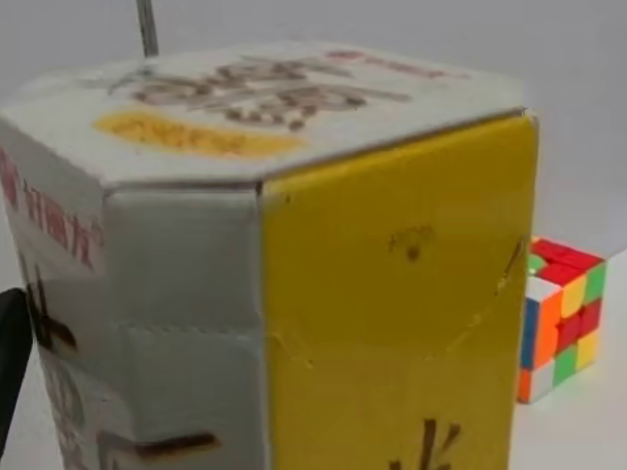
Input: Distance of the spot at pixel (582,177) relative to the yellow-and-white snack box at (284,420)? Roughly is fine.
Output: approximately 46 centimetres
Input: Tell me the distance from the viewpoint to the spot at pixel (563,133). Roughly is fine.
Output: approximately 49 centimetres
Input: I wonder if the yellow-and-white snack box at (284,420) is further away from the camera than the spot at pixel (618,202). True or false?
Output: false
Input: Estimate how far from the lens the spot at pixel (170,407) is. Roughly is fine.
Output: approximately 9 centimetres
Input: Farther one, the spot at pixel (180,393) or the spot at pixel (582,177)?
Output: the spot at pixel (582,177)
